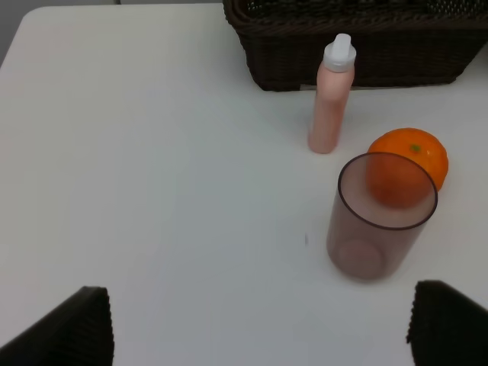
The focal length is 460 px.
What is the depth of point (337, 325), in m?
0.380
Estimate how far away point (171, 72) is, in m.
0.558
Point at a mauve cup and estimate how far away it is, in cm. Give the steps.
Location: (385, 202)
Endpoints: (370, 279), (394, 154)
Apparent span = √((394 - 370)² + (279 - 154)²) = 127 px
Physical span ≈ 10.5 cm
Distance = focal length × physical span / apparent span = 460 × 10.5 / 127 = 38.0 cm
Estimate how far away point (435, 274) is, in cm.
40.6
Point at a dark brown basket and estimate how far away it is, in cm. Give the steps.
Location: (410, 42)
Endpoints: (242, 45), (482, 45)
Apparent span = 482 - 242 = 240 px
Physical span ≈ 24.8 cm
Distance = focal length × physical span / apparent span = 460 × 24.8 / 240 = 47.5 cm
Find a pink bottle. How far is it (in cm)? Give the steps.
Location: (336, 70)
Endpoints: (317, 90), (348, 96)
Apparent span = √((348 - 317)² + (96 - 90)²) = 32 px
Physical span ≈ 2.9 cm
Distance = focal length × physical span / apparent span = 460 × 2.9 / 32 = 41.7 cm
